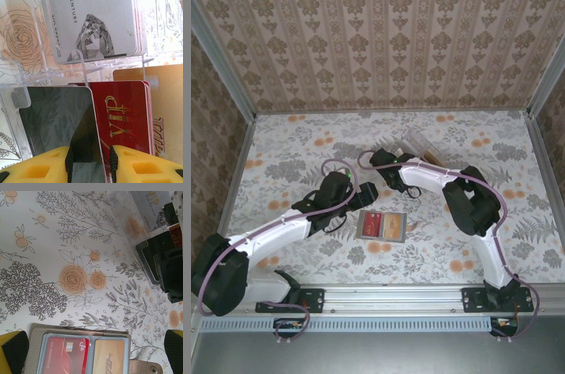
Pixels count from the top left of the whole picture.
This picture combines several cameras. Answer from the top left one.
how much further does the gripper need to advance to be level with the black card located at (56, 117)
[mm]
9 millimetres
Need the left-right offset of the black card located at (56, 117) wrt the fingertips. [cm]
left 2.1 centimetres
